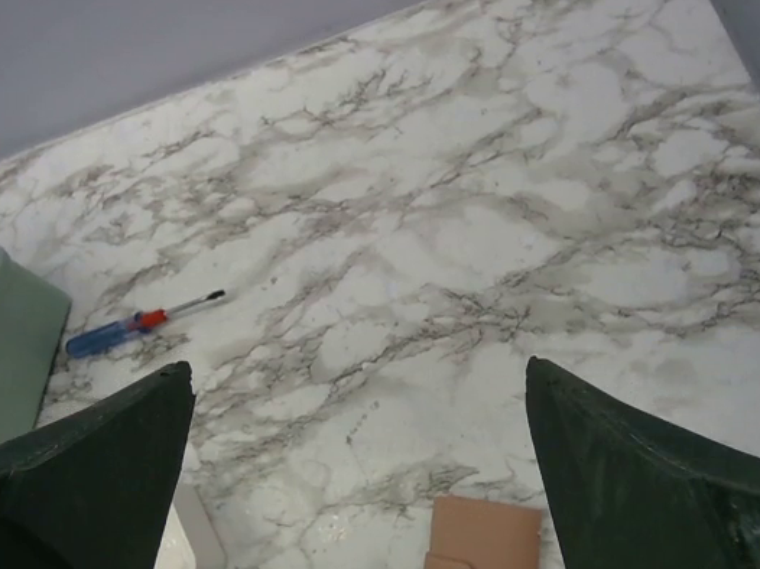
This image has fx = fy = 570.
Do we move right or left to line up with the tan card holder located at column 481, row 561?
right
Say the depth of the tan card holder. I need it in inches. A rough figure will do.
15 inches
